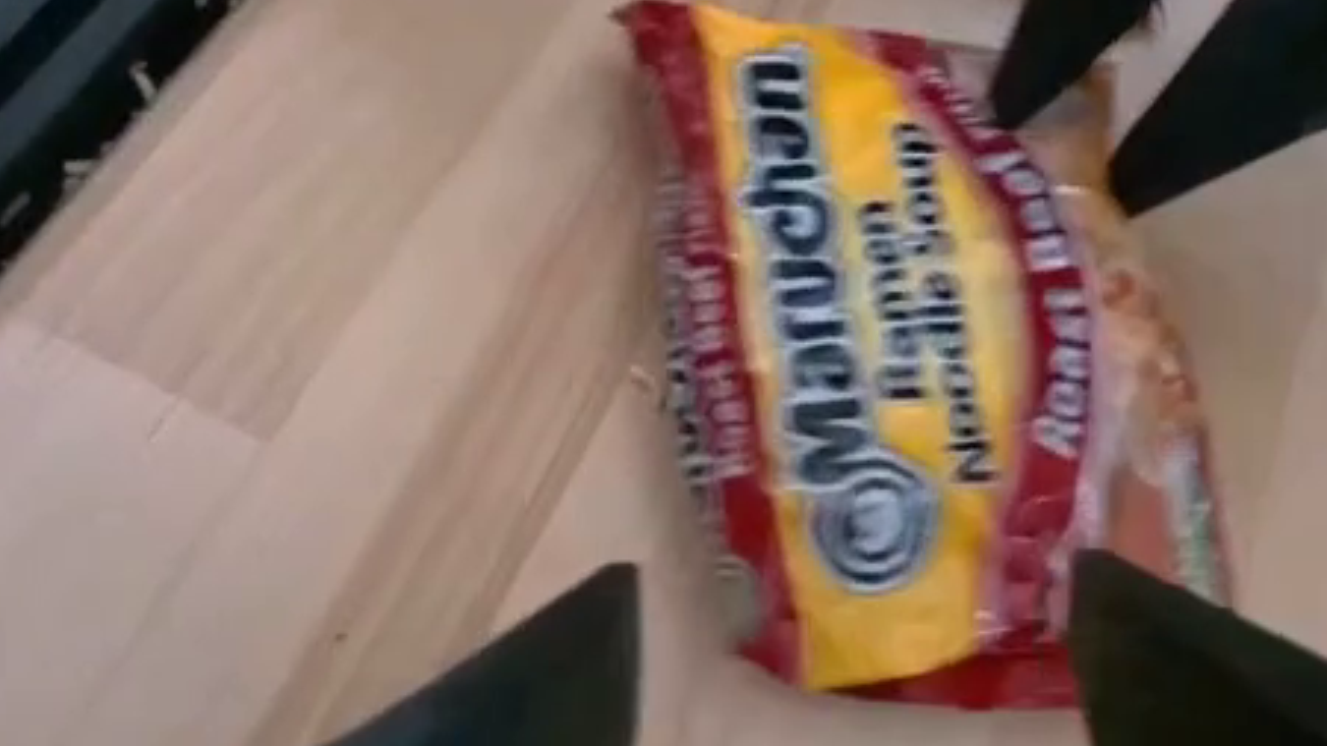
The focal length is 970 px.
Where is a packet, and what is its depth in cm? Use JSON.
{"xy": [933, 399], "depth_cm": 16.7}
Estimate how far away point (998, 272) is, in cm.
17.5
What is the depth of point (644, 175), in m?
0.192
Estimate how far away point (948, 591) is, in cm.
16.4
